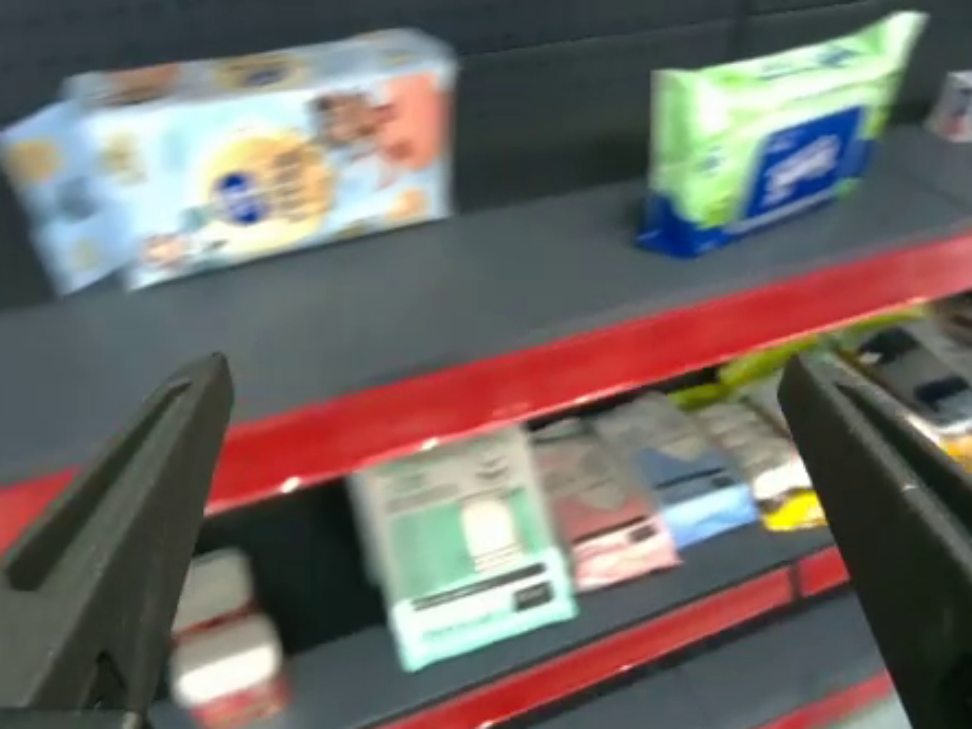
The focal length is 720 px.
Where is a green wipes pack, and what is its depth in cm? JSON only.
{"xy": [767, 121], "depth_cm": 40.9}
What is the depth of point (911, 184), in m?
0.523
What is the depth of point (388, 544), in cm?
71.2
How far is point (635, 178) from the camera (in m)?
0.550
